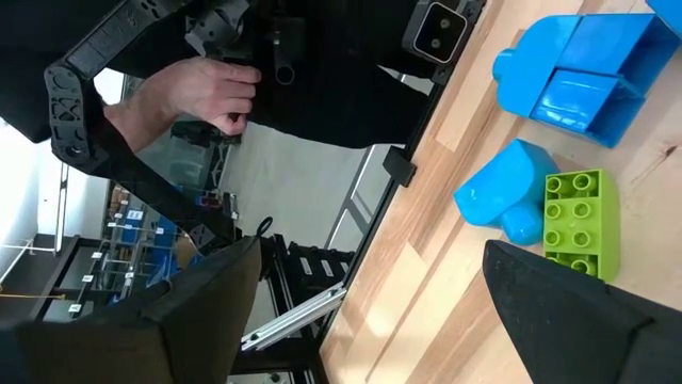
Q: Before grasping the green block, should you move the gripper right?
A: yes
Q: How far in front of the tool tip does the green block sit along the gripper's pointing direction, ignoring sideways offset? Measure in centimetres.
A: around 8.2 cm
